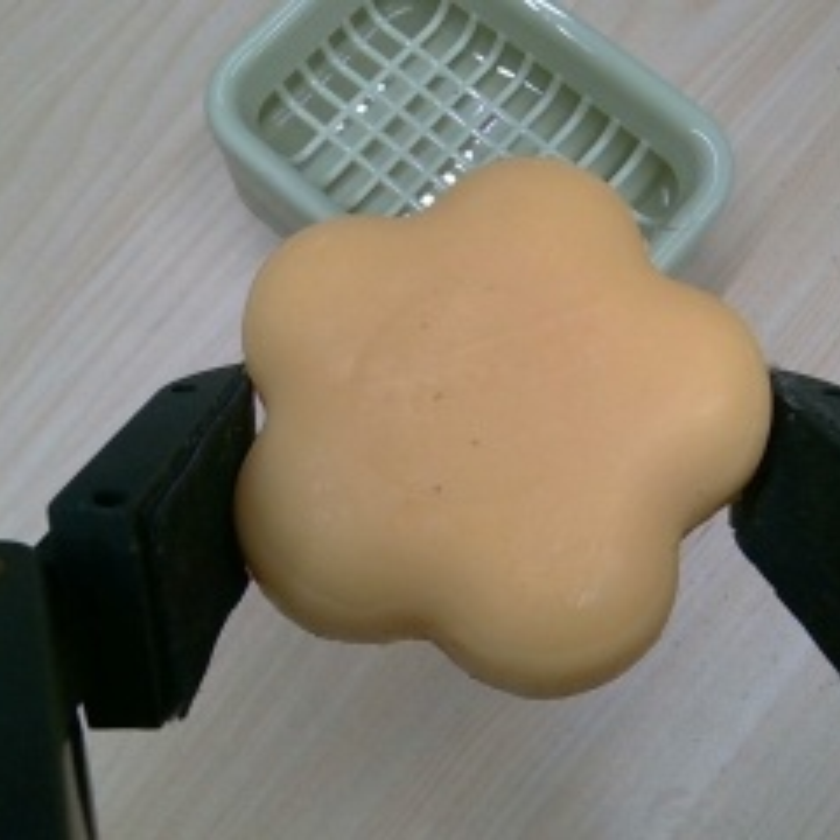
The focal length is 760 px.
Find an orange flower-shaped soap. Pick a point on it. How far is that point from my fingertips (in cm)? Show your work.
Where the fingertips would meet: at (519, 433), depth ≈ 11.2 cm
Orange flower-shaped soap: at (516, 393), depth ≈ 8.0 cm
Forward = object depth − fingertip depth = 8.0 − 11.2 = -3.2 cm
Right of the fingertips ≈ -0.3 cm
Down from the fingertips ≈ -0.5 cm
Distance = √(forward² + right² + down²) = √((-3.2)² + (-0.3)² + (-0.5)²) = 3.3 cm
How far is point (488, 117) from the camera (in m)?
0.211
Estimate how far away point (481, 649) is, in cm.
7.6
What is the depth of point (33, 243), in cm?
22.0
